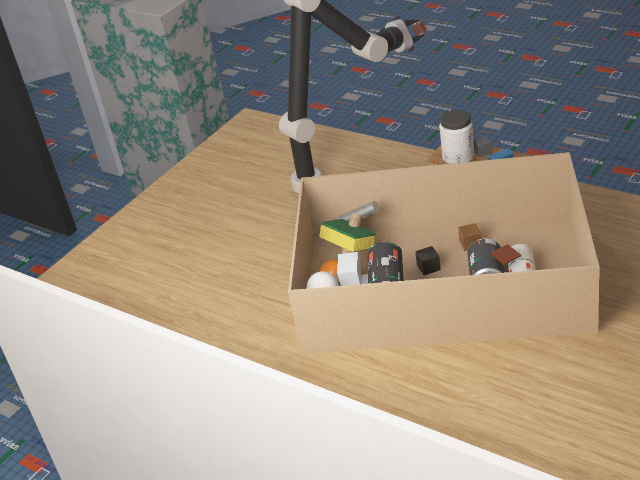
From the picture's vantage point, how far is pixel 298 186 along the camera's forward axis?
258.5 cm

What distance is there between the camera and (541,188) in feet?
7.64

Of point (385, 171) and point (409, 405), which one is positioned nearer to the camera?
point (409, 405)

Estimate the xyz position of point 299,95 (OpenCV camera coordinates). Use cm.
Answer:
(-4.9, -34.4, 245.8)

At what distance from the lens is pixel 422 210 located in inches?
93.83

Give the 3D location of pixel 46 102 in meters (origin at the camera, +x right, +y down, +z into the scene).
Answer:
(-1.322, -0.664, 4.990)

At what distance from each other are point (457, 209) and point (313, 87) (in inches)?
96.41

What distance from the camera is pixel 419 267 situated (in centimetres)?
228.8

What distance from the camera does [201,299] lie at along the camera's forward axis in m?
2.33

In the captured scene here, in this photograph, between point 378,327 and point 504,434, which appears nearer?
point 504,434

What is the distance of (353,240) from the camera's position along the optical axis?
2.24 m

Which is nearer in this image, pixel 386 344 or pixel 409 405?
pixel 409 405

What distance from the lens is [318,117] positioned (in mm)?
4498

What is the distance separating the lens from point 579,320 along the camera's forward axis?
2.04 metres

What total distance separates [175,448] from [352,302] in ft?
1.76

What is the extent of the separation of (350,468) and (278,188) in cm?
95.3

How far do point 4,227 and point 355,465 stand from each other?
8.895 ft
